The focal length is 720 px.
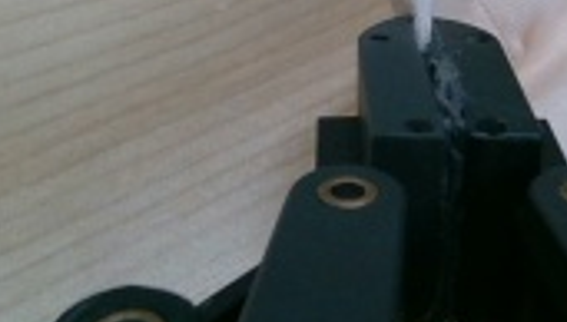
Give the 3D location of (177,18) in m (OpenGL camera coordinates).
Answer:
(-0.023, 0.032, -0.160)

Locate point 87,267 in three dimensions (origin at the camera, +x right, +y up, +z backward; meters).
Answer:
(-0.033, -0.018, -0.129)

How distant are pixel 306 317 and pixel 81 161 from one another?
0.089m

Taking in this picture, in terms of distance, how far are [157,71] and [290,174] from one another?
0.117ft

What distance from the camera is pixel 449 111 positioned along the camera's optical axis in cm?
8.1

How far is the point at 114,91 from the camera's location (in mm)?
148

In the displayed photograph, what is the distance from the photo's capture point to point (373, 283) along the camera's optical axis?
0.204 feet

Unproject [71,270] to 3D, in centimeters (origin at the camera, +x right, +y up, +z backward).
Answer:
(-3.5, -1.8, -12.9)

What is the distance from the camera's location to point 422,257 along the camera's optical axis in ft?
0.259

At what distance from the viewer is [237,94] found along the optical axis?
0.152 meters

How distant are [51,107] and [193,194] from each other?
0.033 metres

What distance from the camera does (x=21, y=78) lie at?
5.75 inches

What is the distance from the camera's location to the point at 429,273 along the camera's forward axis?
0.079 meters

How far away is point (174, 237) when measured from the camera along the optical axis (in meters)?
0.134

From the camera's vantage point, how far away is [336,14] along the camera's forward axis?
16.7 cm
